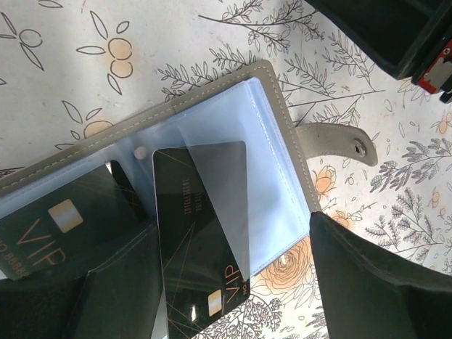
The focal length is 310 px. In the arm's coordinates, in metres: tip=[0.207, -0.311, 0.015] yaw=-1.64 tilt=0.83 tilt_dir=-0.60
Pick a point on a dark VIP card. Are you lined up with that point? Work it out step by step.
Dark VIP card: at (78, 217)
Where the gripper would land if lowered vertically: (239, 215)
Offset right in the image ≈ -0.069 m
Offset up in the image ≈ 0.007 m
Image right, in the arm's axes = (cos(yaw), sin(yaw)) = (cos(-1.64), sin(-1.64)) = (-0.069, -0.998)
Image up, in the arm's axes = (-sin(yaw), cos(yaw)) = (0.998, -0.069)
Move = offset right × image right + offset up × image up = -0.069 × (-0.069, -0.998) + 0.007 × (0.998, -0.069) = (0.012, 0.068) m
Goal = tip + move = (0.207, -0.311) + (0.012, 0.068) = (0.219, -0.243) m
Distance to move = √(0.012² + 0.068²) = 0.069 m
Lined up (within 0.02 m)? 0.069 ≥ 0.02, so no
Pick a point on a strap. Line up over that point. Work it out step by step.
Strap: at (335, 139)
Where the gripper would land if lowered vertically: (239, 215)
Offset right in the image ≈ 0.079 m
Offset up in the image ≈ 0.033 m
Image right, in the arm's axes = (cos(yaw), sin(yaw)) = (cos(-1.64), sin(-1.64)) = (-0.069, -0.998)
Image up, in the arm's axes = (-sin(yaw), cos(yaw)) = (0.998, -0.069)
Move = offset right × image right + offset up × image up = 0.079 × (-0.069, -0.998) + 0.033 × (0.998, -0.069) = (0.027, -0.081) m
Goal = tip + move = (0.207, -0.311) + (0.027, -0.081) = (0.234, -0.392) m
Distance to move = √(0.027² + (-0.081)²) = 0.085 m
Lined up before the move (within 0.02 m)? 0.085 ≥ 0.02, so no
